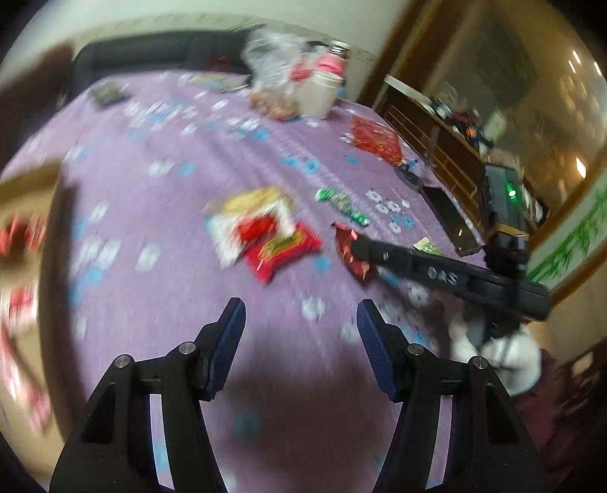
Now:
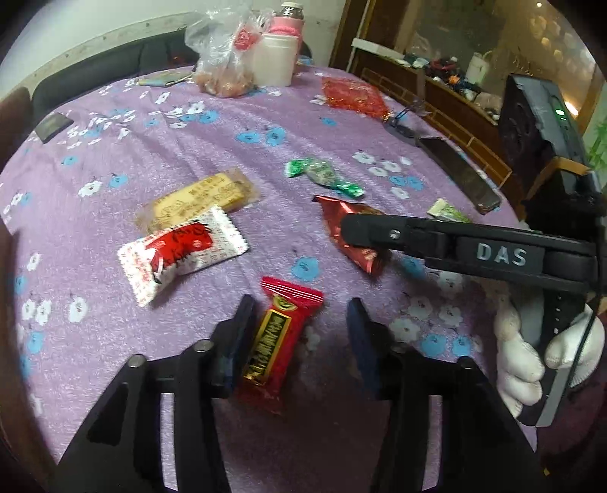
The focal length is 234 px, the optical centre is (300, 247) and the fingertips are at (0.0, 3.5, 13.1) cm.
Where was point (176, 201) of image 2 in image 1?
[240, 200]
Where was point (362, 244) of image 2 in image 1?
[363, 258]
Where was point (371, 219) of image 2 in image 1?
[370, 242]
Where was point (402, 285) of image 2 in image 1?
[383, 290]
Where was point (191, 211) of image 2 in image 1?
[252, 209]
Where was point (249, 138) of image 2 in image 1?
[291, 162]
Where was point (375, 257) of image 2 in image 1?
[368, 266]
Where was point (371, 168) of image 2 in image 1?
[377, 205]
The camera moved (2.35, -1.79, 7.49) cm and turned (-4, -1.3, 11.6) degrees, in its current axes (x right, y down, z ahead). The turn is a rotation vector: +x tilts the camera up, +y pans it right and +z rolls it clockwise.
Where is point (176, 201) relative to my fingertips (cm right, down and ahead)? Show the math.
Same point in image 1: (240, 200)
Lens distortion: too large to triangulate
Estimated depth ~ 14.9 cm
Right of the camera ~ -8.9 cm
Down from the camera ~ -3.3 cm
Offset = (right, down, depth) - fingertips = (-8.9, -3.3, 14.9) - (0.0, 3.5, 13.1) = (-8.9, -6.8, 1.8) cm
Is that point where the fingertips would close? no
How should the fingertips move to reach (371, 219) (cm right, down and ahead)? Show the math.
Same point in image 1: (370, 242)
Lens distortion: small
With the camera's turn undone = (370, 242) rotated by (4, 1.3, -11.6) degrees = (372, 211)
Shift in y = 211 - 219 = -8 px, too small to triangulate
Estimated depth ~ 12.9 cm
Right of the camera = (x - centre x) * depth / focal length = (371 - 300) * 12.9 / 234 = 3.9 cm
Down from the camera = (y - centre y) * depth / focal length = (219 - 247) * 12.9 / 234 = -1.5 cm
Offset = (right, down, depth) - fingertips = (3.9, -1.5, 12.9) - (0.0, 3.5, 13.1) = (3.9, -5.0, -0.2) cm
Is that point where the fingertips would close? no
